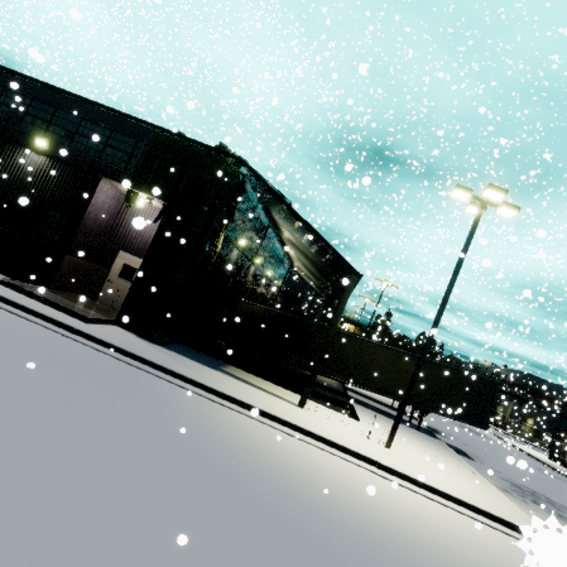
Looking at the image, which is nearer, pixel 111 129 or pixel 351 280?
pixel 351 280

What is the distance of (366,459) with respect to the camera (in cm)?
1171

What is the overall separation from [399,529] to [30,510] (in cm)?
677

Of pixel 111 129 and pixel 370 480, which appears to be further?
pixel 111 129

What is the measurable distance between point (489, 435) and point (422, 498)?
42.3 m

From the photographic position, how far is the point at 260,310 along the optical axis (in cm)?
2359

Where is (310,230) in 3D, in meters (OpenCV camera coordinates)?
(1.04, -1.99, 15.45)

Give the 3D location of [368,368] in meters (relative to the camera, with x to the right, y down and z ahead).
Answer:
(4.81, 4.81, 22.55)

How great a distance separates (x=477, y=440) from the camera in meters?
34.1

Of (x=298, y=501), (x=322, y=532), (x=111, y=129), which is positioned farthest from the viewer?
(x=111, y=129)

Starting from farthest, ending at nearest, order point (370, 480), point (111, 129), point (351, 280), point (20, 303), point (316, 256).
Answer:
point (316, 256) → point (111, 129) → point (351, 280) → point (20, 303) → point (370, 480)

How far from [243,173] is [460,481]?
1367cm

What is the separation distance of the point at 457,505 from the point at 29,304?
46.6 feet

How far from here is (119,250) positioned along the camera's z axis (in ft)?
60.6

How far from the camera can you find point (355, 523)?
7.48 metres

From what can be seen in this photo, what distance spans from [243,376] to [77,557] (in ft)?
39.7

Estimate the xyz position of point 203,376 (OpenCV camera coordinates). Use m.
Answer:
(-2.57, 3.08, 13.22)

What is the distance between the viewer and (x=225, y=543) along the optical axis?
17.3 ft

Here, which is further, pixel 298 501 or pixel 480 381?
pixel 480 381

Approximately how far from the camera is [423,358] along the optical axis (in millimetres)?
14345

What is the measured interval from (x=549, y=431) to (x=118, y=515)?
8240 centimetres

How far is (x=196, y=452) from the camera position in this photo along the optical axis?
25.4 ft

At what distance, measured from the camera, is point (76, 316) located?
1391 centimetres
